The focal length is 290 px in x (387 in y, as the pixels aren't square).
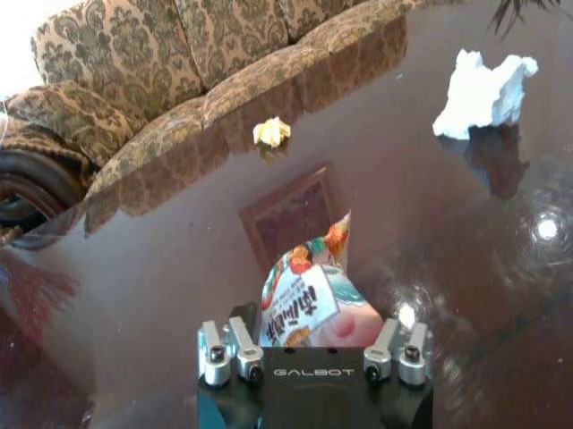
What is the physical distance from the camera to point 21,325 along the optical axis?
0.376 m

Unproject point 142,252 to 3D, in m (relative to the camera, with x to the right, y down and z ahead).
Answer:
(-0.200, 0.035, 0.396)

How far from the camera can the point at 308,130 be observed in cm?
46.3

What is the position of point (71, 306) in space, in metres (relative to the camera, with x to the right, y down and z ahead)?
(-0.281, 0.085, 0.372)

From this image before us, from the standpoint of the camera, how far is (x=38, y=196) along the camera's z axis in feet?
3.632

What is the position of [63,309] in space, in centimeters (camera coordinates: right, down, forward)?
(-29.2, 8.8, 37.2)

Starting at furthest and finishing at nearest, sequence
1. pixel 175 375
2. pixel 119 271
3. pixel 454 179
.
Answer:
pixel 119 271, pixel 454 179, pixel 175 375

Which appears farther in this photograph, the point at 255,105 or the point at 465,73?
the point at 255,105

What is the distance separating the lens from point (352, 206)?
0.288 meters

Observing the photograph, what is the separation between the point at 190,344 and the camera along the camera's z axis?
9.53 inches

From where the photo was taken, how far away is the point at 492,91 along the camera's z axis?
283 millimetres

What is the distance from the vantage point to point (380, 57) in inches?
23.05

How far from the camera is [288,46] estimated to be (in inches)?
59.07

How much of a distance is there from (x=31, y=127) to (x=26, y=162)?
0.141m

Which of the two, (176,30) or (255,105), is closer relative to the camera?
(255,105)

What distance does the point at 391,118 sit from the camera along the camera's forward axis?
38.0 cm

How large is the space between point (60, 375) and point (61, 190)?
1.110 m

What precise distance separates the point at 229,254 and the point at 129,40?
1.580 meters

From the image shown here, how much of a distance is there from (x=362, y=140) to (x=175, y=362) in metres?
0.282

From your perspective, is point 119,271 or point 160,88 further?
point 160,88

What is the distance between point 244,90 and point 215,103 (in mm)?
146

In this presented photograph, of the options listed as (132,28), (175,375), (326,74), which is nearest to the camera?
(175,375)

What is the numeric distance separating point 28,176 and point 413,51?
4.378 feet
